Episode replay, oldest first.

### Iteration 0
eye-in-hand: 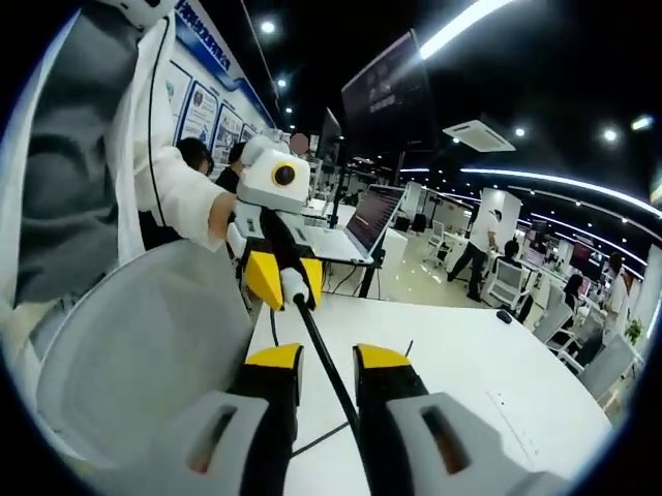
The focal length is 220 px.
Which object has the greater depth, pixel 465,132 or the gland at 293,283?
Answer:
pixel 465,132
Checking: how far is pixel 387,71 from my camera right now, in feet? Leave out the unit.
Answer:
1.6
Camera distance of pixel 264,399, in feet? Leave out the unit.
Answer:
0.2

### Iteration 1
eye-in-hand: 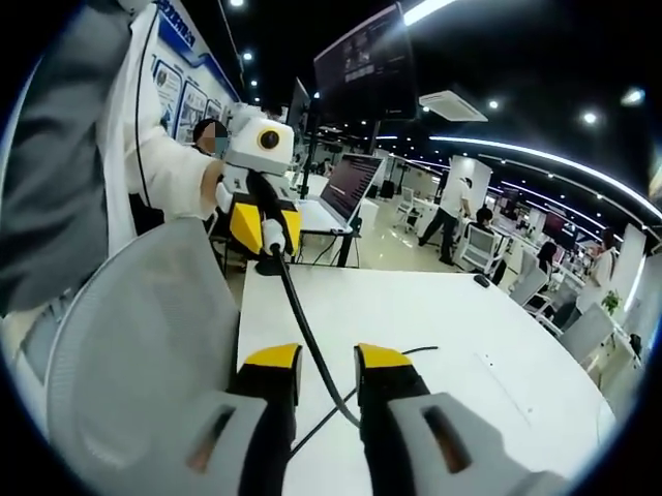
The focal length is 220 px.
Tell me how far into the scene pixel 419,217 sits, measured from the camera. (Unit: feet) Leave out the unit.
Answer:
14.4
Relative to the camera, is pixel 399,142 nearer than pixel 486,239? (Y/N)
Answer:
N
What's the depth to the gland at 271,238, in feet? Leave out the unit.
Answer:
0.6
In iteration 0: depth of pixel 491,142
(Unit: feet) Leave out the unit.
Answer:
7.9
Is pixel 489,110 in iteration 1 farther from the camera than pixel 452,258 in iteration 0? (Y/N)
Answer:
N
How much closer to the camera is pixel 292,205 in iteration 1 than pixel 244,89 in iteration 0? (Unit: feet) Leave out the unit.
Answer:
7.0
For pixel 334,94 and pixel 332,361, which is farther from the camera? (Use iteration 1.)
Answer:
pixel 334,94
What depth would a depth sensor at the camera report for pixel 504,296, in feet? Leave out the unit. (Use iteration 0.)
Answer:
6.8
